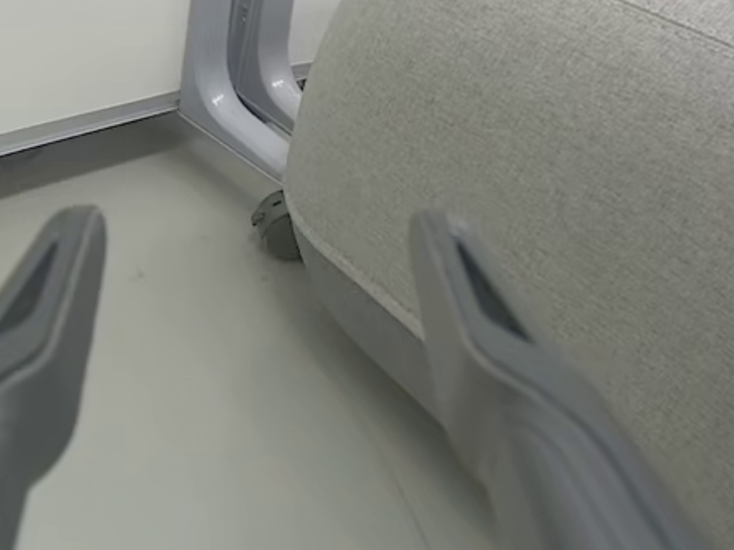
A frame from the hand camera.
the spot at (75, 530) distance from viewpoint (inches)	18.5
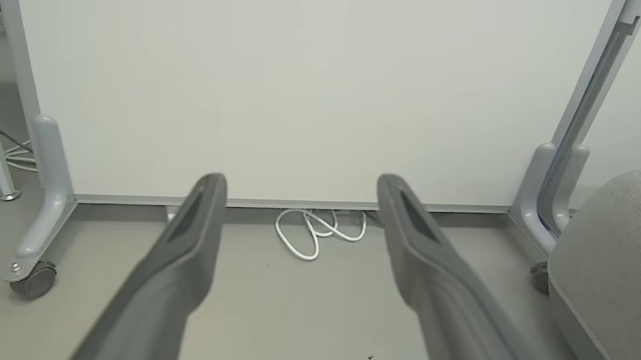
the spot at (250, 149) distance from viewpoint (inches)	29.5
